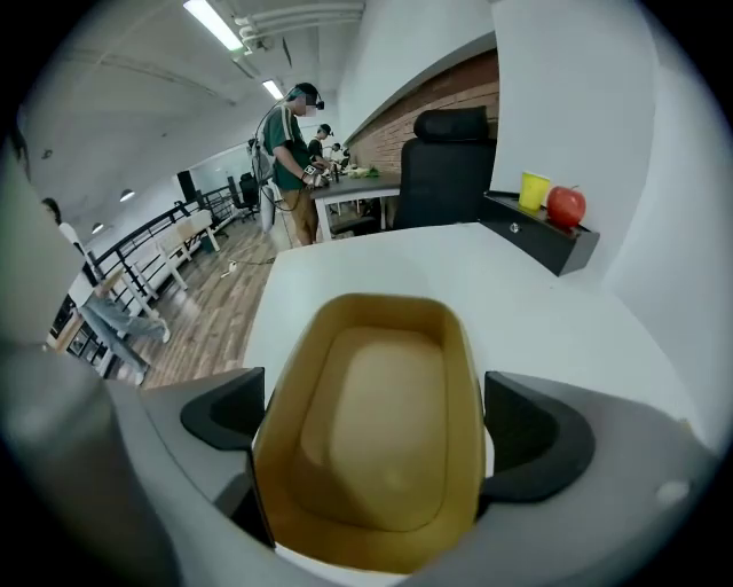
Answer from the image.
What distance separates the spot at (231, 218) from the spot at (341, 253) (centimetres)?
about 593.1 centimetres
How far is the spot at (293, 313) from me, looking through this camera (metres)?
about 0.199 metres
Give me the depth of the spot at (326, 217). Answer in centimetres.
about 104.5 centimetres
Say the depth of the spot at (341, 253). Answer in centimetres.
about 29.8 centimetres
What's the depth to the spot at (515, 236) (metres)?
about 0.282 metres
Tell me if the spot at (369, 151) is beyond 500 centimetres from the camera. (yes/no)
no
